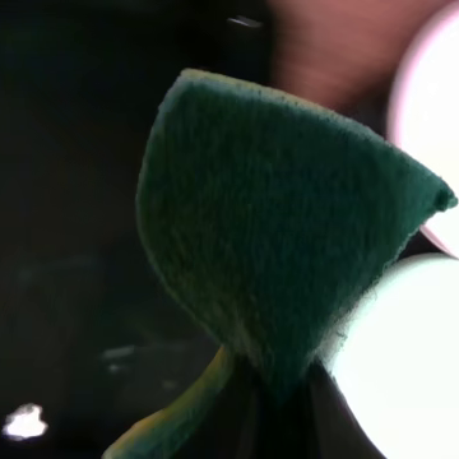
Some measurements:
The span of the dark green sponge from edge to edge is 6.2 centimetres.
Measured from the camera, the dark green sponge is 8.8 centimetres away.
